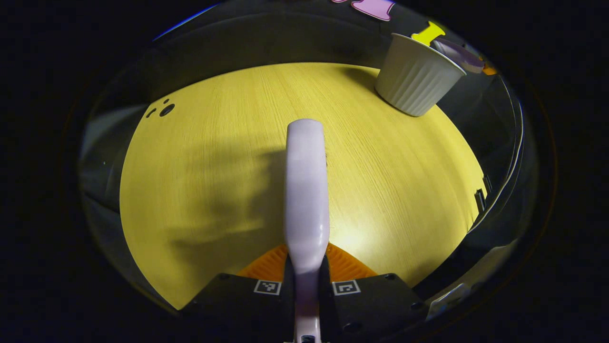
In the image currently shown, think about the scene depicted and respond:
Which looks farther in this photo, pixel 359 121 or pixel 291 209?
pixel 359 121

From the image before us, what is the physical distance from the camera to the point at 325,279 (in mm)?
83

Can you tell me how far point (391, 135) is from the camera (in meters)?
0.264

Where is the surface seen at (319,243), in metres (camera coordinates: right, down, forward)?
(0.012, 0.056, 0.099)

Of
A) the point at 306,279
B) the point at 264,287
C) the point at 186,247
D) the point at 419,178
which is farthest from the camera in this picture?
the point at 419,178

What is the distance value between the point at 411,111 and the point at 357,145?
9.18 inches

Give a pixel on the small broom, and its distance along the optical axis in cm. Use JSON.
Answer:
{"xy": [307, 190], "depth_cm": 11.0}

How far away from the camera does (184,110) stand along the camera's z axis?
0.239 m

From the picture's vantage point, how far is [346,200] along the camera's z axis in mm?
201

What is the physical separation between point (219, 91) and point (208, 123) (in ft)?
0.400

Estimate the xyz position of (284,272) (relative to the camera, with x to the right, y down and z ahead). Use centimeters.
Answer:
(-1.4, 8.0, 8.8)

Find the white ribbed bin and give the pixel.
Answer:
[416,76]

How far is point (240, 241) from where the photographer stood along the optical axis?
16.6 cm

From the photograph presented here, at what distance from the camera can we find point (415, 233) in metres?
0.190

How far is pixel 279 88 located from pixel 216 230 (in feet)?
1.081

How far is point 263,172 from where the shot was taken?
0.668 feet

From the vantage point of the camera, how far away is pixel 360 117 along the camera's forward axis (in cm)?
27.3

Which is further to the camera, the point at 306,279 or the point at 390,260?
the point at 390,260

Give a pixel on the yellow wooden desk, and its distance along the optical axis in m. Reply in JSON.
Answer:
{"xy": [200, 157], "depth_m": 0.200}

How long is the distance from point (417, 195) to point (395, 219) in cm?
7.3
